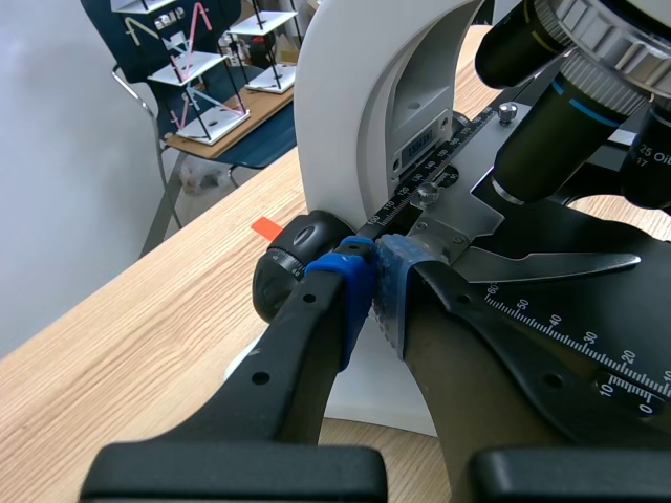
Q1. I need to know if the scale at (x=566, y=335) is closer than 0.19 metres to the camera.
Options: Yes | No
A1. Yes

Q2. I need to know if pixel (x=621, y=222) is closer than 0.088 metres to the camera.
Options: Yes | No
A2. No

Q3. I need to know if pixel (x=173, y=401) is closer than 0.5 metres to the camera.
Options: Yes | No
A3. Yes

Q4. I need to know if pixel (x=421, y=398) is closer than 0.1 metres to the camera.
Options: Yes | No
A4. No

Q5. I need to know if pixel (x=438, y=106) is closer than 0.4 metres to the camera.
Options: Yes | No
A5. Yes

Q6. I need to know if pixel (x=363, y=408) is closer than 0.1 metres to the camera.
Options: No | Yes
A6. No

